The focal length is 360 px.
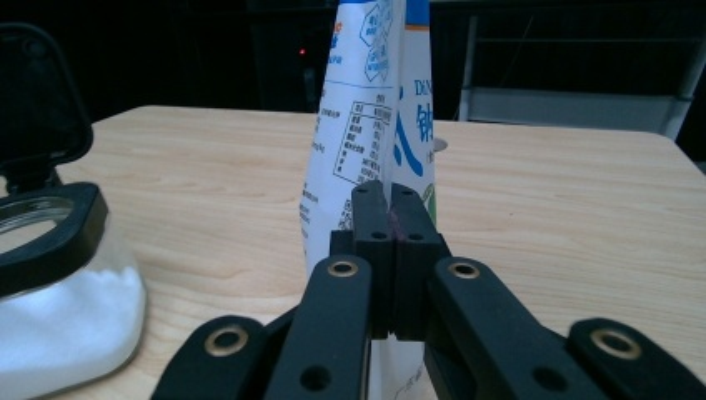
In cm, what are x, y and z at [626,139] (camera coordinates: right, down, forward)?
(29.8, -6.6, 38.9)

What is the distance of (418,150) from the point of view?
4.92 inches

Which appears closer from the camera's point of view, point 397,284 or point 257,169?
point 397,284

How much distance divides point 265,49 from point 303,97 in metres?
0.271

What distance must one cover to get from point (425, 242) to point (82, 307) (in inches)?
7.71

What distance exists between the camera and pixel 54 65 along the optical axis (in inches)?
7.69

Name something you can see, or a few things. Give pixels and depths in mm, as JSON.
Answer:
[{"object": "jar", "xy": [59, 307], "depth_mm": 182}, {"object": "bag", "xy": [375, 100], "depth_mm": 106}]

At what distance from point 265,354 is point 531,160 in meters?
0.366

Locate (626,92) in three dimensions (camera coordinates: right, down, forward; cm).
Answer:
(98.2, -38.4, 128.5)

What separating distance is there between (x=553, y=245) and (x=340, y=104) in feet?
0.673

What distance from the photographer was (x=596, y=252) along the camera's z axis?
0.790ft

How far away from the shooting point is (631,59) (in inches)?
49.22

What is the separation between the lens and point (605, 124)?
134.0 cm

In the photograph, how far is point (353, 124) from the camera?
0.373 feet

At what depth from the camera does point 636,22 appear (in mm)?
1205

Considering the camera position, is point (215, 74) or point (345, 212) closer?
point (345, 212)

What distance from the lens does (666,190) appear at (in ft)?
0.977

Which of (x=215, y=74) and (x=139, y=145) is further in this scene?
(x=215, y=74)
